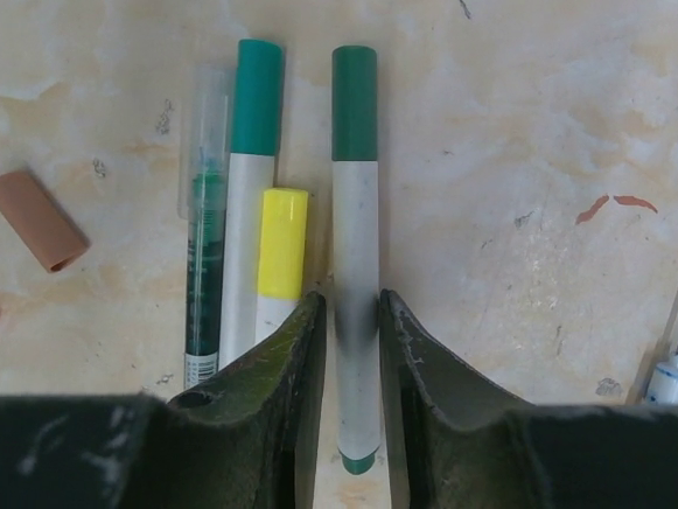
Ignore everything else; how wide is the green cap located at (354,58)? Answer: Approximately 1.2 cm.
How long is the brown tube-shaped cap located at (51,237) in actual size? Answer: Approximately 3.2 cm.
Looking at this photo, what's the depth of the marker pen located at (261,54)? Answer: Approximately 13.5 cm.
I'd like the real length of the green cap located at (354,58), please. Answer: Approximately 3.0 cm.
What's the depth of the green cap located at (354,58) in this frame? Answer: Approximately 13.4 cm.
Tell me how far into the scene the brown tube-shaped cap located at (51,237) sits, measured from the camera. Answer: Approximately 14.7 cm.
